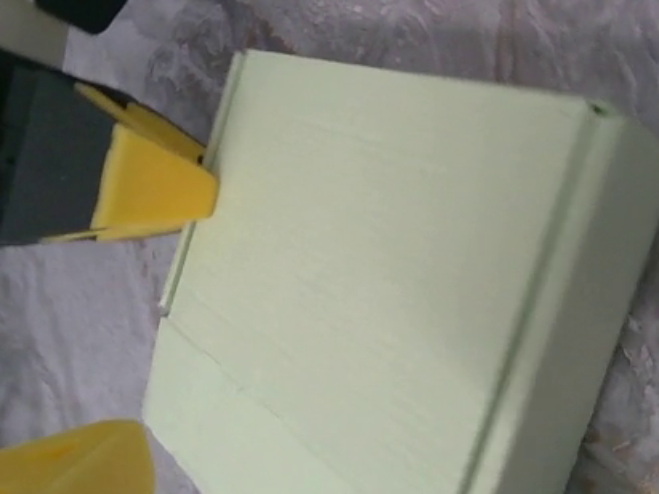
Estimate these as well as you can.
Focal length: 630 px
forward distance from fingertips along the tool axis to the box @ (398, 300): 61 millimeters.
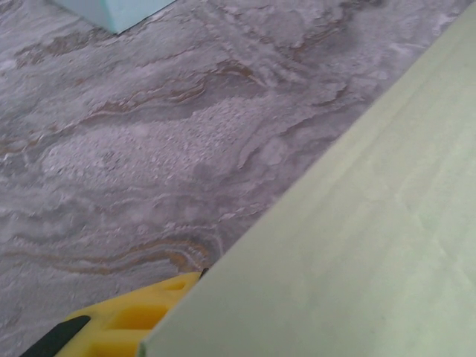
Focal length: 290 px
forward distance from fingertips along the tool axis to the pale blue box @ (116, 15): 213 millimeters.
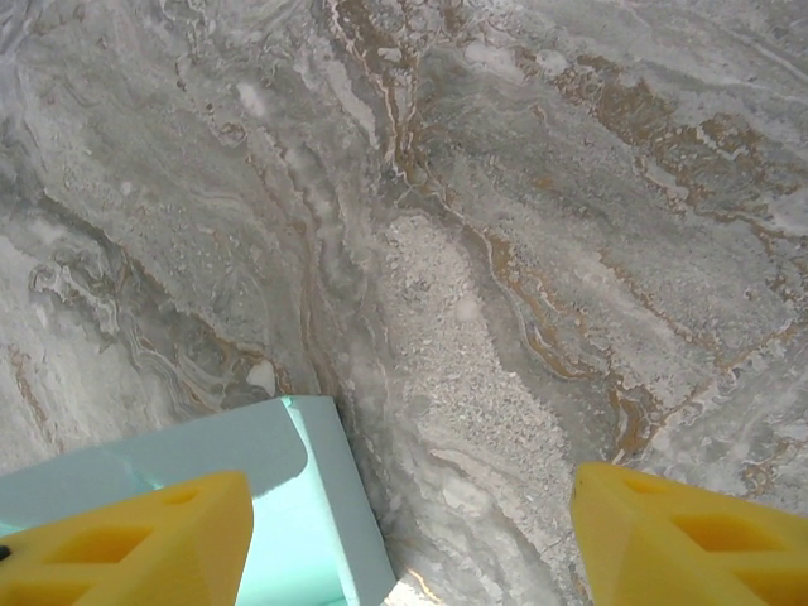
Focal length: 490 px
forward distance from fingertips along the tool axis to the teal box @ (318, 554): 110 millimeters.
